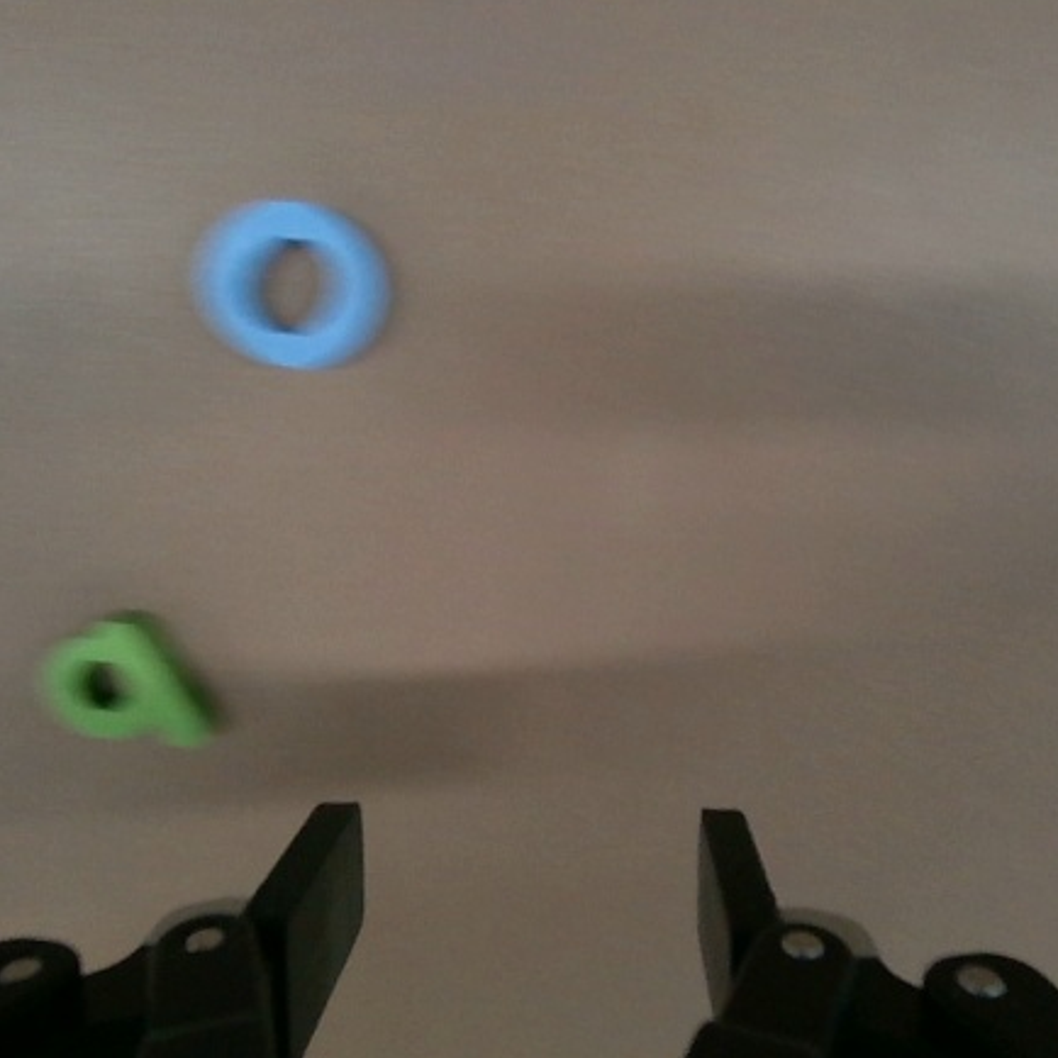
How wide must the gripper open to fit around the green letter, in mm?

27

